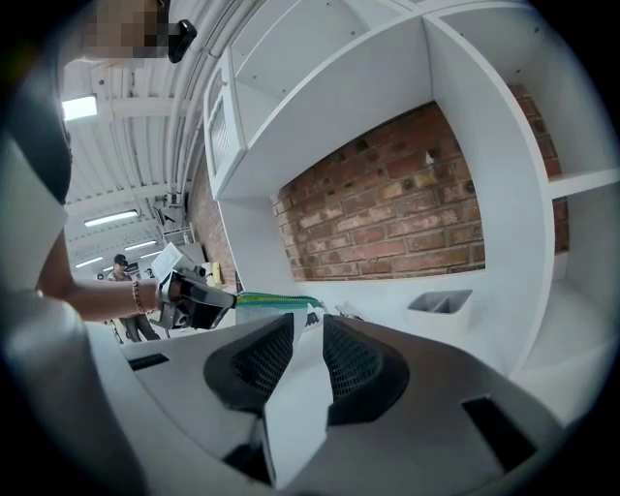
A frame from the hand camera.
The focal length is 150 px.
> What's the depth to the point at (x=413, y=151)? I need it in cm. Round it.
Maybe 33 cm.
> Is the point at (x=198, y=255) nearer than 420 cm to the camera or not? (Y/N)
Y
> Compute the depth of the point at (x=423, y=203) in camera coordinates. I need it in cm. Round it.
Estimated at 35 cm.
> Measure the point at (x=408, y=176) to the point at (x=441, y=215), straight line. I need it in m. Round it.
Best guess: 0.15 m.
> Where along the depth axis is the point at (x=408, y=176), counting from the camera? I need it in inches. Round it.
The depth is 14 in.
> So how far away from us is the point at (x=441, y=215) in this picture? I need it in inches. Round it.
It's roughly 13 in from the lens.
